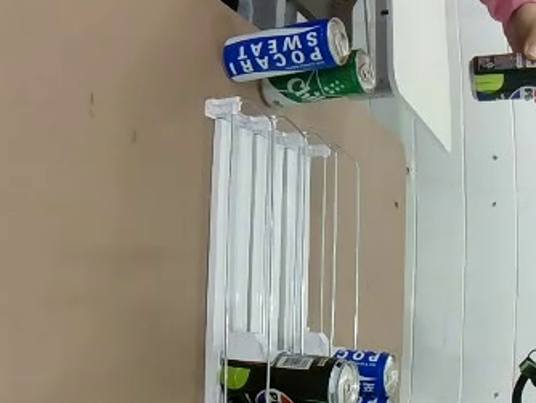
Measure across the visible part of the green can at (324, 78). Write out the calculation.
True size ≈ 13.8 cm
Edge pixels: (261, 92), (373, 69)
Apparent size = sqrt((373 - 261)^2 + (92 - 69)^2) = 114 px
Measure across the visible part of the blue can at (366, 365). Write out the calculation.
True size ≈ 5.1 cm
Edge pixels: (363, 392), (368, 350)
Apparent size = sqrt((368 - 363)^2 + (392 - 350)^2) = 42 px
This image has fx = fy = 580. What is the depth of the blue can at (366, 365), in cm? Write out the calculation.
Depth = focal length * true size / apparent size = 580 * 5.1 / 42 = 70.4 cm
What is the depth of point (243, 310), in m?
0.651
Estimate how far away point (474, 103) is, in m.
2.060
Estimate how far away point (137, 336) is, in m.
0.508
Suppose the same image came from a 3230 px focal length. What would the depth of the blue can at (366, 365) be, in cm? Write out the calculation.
Depth = focal length * true size / apparent size = 3230 * 5.1 / 42 = 392.2 cm
